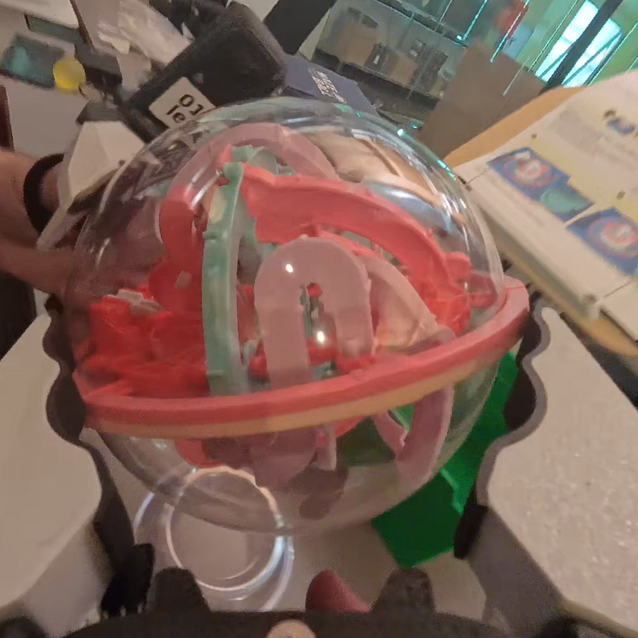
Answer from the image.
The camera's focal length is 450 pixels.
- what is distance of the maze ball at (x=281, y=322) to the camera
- I'd say 107 mm.
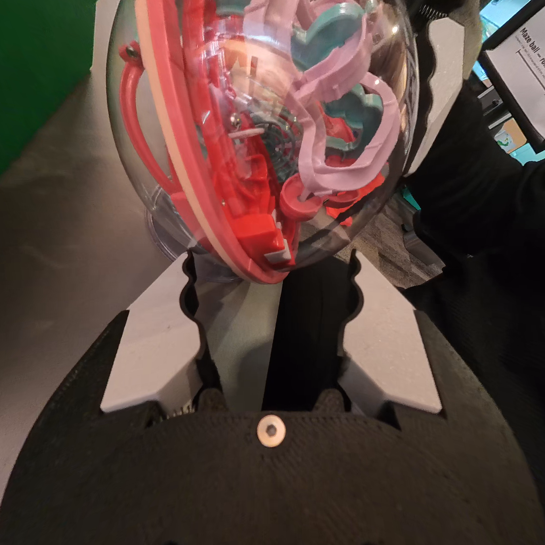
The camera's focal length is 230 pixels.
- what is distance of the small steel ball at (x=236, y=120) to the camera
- I'd say 73 mm.
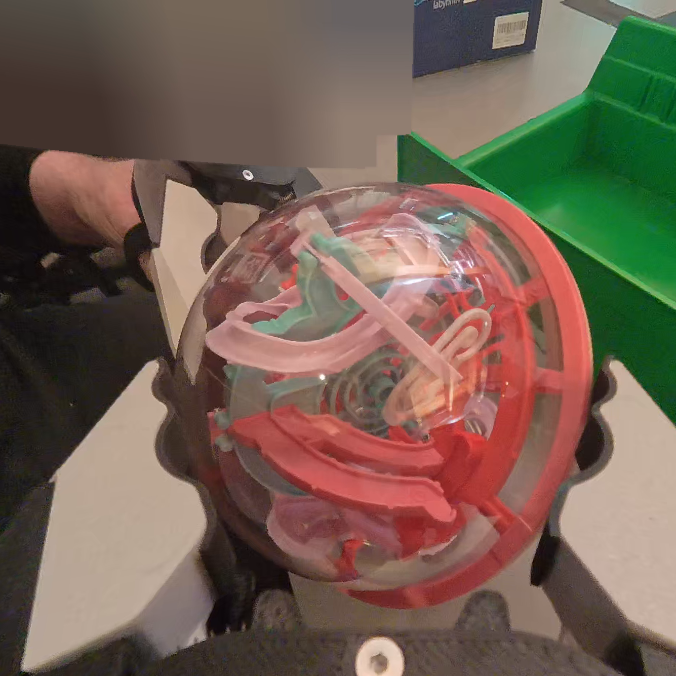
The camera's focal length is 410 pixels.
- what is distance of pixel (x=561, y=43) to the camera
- I'd say 532 mm.
